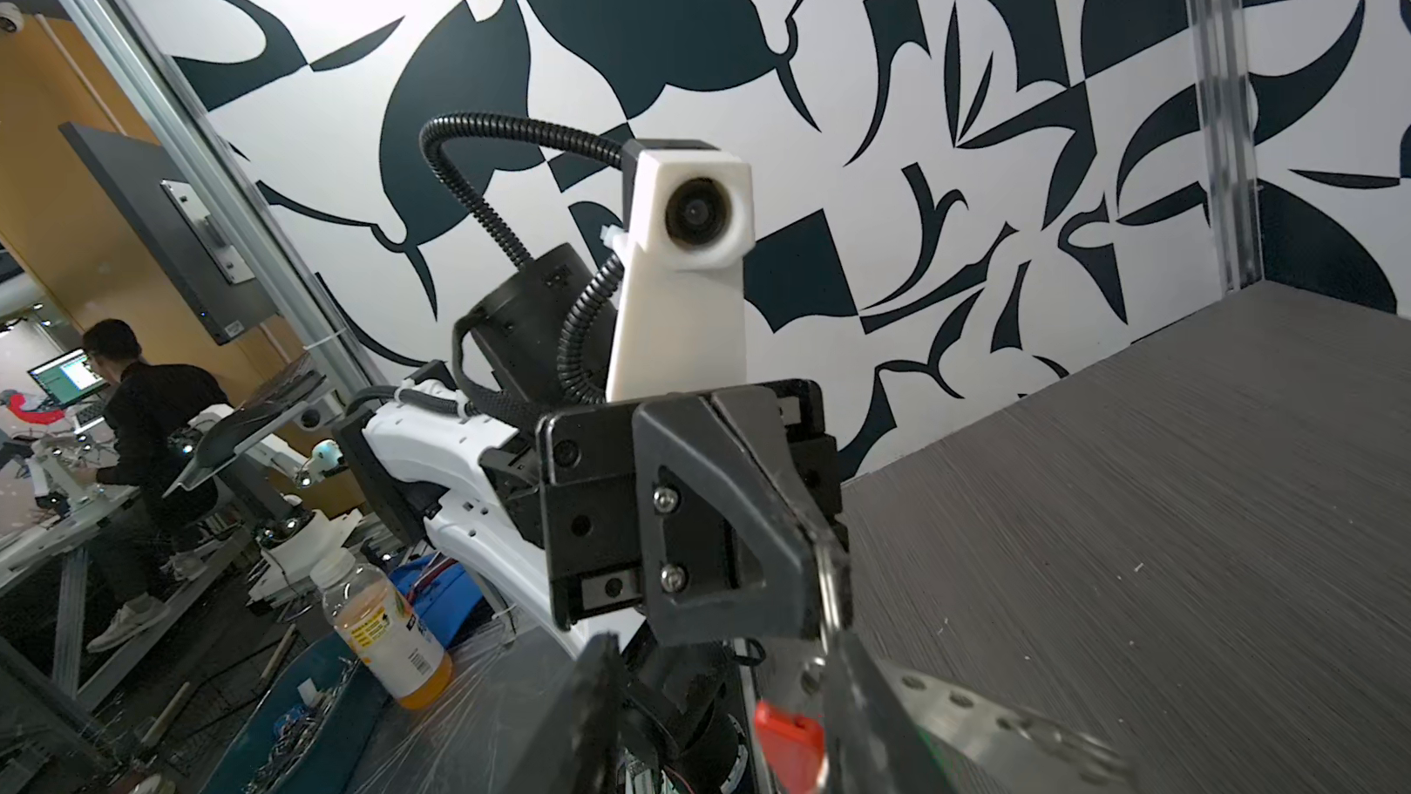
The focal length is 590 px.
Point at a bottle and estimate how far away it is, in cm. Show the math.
Position in the image: (364, 605)
Edge pixels: (322, 556), (437, 696)
Size in pixels = √((437 - 322)² + (696 - 556)²) = 181 px
Real size ≈ 20.3 cm
Distance from the camera = focal length × real size / size in pixels = 590 × 20.3 / 181 = 66.2 cm
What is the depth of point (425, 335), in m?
0.662
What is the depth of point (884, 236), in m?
0.699
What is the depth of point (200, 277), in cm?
58.1
